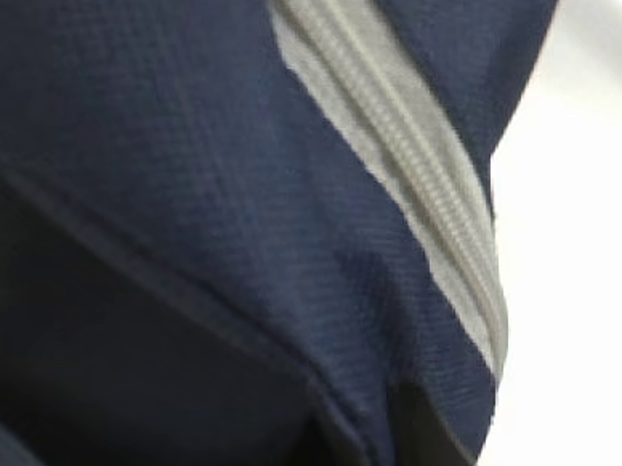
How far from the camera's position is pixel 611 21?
1.545ft

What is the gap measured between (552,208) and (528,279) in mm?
45

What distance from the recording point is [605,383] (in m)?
0.374

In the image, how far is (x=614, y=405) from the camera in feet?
1.218

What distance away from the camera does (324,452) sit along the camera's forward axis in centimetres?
9.3

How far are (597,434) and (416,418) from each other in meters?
0.295

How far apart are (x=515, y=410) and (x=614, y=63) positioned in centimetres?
22.7

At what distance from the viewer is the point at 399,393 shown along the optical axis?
105mm

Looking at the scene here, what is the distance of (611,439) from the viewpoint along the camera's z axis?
36.4 cm

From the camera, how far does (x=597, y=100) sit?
44.2 cm

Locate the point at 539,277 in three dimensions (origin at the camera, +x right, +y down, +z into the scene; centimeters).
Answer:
(11.3, 2.2, 38.4)

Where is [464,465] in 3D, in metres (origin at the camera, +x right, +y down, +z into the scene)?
(0.018, 0.027, 0.091)

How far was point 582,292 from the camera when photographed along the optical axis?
38.9 centimetres

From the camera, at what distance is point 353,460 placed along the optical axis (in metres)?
0.091

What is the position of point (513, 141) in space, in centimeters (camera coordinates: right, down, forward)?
(10.7, -4.8, 41.0)
